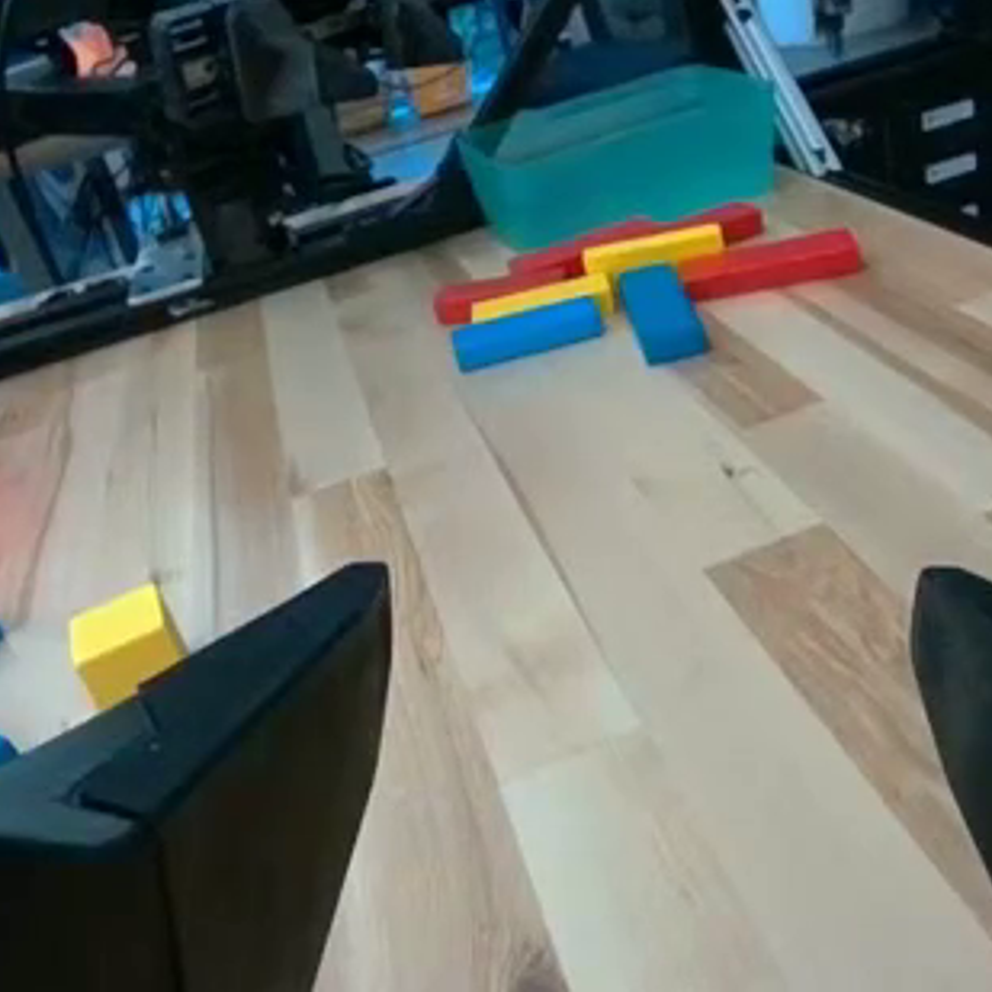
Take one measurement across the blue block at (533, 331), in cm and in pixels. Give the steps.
Actual span: about 6.6 cm
Edges: (454, 351), (600, 315)
Span in the image = sqrt((600 - 454)^2 + (351 - 315)^2) = 150 px
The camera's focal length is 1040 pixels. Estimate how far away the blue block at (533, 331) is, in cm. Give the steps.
Depth = focal length * actual span / span in the image = 1040 * 6.6 / 150 = 45.8 cm
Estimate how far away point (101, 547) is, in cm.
39.3
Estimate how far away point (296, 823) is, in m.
0.077
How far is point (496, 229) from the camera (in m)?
0.654
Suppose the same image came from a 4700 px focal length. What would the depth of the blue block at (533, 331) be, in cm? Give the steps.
Depth = focal length * actual span / span in the image = 4700 * 6.6 / 150 = 206.8 cm
